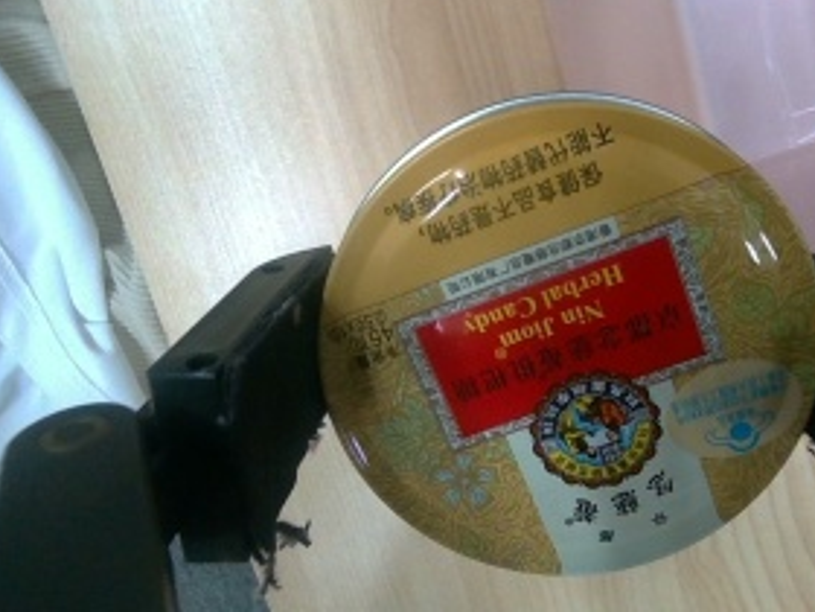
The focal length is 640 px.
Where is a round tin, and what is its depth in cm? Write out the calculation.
Pixel: (571, 316)
Edges: (571, 94), (571, 572)
Size in pixels = 572 - 94 = 478 px
Real size ≈ 6.4 cm
Depth = focal length · real size / size in pixels = 640 · 6.4 / 478 = 8.6 cm
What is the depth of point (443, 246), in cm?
7.9
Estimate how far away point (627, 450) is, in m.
0.084
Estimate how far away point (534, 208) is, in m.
0.078
